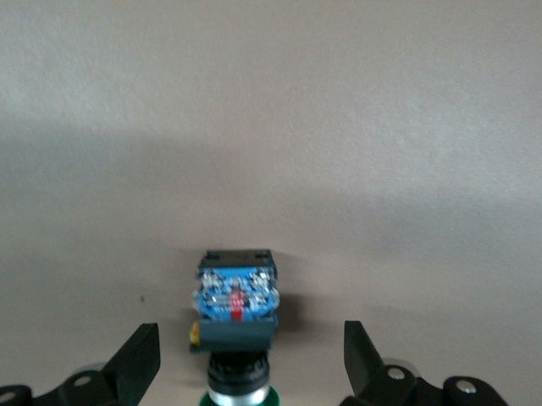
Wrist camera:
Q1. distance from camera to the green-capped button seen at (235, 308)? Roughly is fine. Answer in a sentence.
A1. The camera depth at the green-capped button seen at (235, 308) is 14 cm.

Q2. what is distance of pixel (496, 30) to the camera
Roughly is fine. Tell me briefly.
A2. In camera coordinates, pixel (496, 30) has a depth of 16 cm.

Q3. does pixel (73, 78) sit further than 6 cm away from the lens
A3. yes

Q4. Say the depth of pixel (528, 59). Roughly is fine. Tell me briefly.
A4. Pixel (528, 59) has a depth from the camera of 16 cm.

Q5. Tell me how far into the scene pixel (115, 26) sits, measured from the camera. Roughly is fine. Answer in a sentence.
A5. Relative to the camera, pixel (115, 26) sits at a depth of 14 cm.

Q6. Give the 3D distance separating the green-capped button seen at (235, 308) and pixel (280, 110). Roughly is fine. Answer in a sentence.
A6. Measured in 3D, the distance from the green-capped button seen at (235, 308) to pixel (280, 110) is 9 cm.

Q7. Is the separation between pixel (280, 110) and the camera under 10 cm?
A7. no

